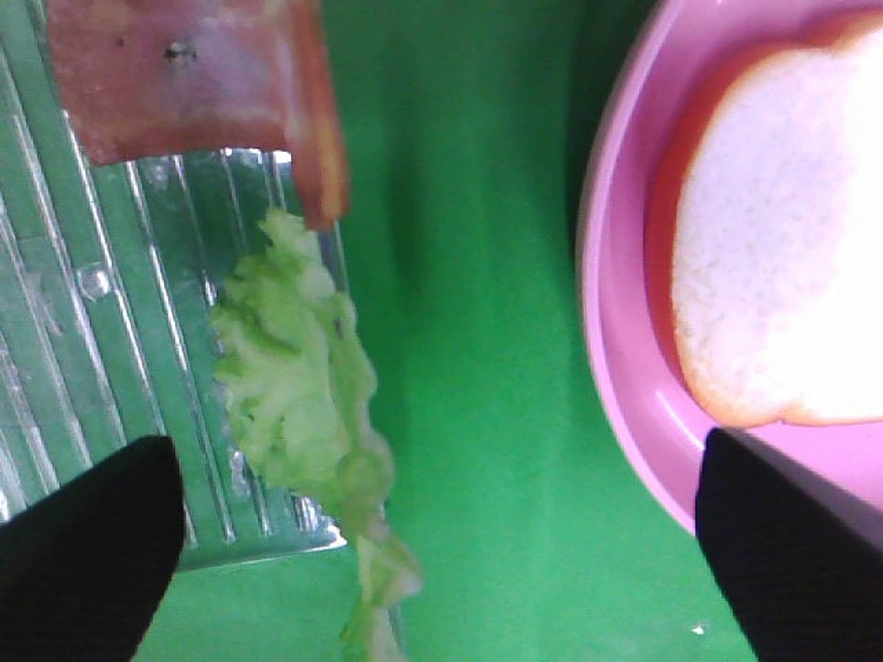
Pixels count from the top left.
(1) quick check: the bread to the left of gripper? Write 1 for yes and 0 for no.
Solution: 0
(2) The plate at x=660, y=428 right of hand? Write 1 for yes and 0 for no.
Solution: 1
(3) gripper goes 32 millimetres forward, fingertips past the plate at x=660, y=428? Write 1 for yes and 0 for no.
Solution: 0
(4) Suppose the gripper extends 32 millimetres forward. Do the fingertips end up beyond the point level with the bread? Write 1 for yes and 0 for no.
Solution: 0
